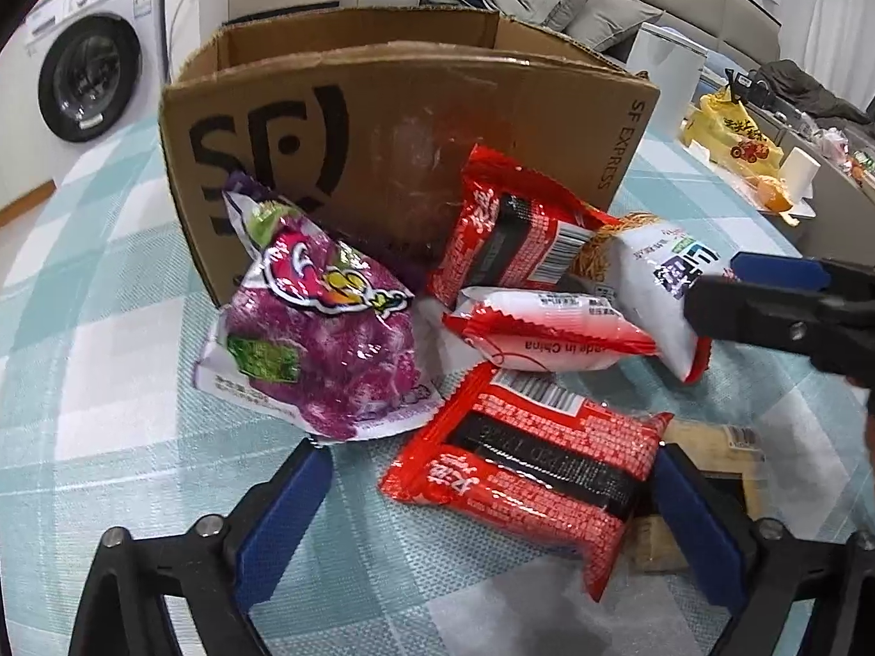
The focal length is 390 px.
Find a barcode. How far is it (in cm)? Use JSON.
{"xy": [533, 387], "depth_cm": 13.7}
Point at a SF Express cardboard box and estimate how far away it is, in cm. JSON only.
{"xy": [359, 113], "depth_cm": 11.7}
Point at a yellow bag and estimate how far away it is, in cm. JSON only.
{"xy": [721, 124], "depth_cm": 72.3}
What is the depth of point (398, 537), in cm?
11.9
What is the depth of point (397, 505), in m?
0.127
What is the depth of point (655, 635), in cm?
10.1
